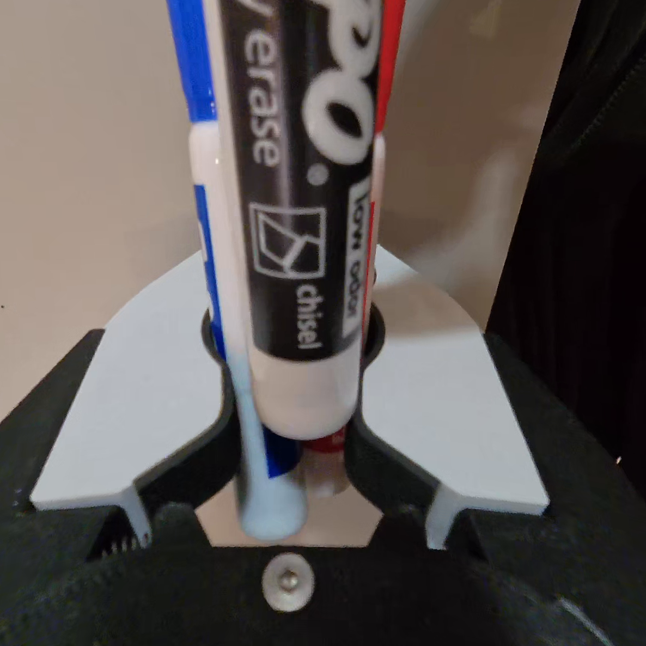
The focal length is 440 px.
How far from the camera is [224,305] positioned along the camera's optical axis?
78 millimetres

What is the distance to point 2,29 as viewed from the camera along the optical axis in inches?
4.23

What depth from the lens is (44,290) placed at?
0.452 feet

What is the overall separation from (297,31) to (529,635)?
6.7 cm

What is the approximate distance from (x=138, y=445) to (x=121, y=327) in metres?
0.03

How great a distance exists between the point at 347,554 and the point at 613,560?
0.03 metres

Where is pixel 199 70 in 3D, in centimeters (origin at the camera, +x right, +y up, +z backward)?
(-1.9, 3.9, -6.2)

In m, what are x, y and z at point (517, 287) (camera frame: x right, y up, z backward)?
(0.105, 0.022, -0.247)

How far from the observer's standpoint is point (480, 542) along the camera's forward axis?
6.2cm

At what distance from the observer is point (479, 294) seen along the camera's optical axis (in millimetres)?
164

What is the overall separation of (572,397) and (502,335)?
5.3 cm

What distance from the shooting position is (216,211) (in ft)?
0.23

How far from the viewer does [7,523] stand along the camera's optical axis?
0.196ft

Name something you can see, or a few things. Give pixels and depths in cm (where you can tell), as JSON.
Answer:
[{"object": "blue marker", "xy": [195, 78], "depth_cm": 6.3}, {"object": "red marker", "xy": [390, 55]}, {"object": "black marker", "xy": [294, 78], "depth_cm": 4.4}]

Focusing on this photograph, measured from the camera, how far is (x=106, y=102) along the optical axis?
0.390 feet
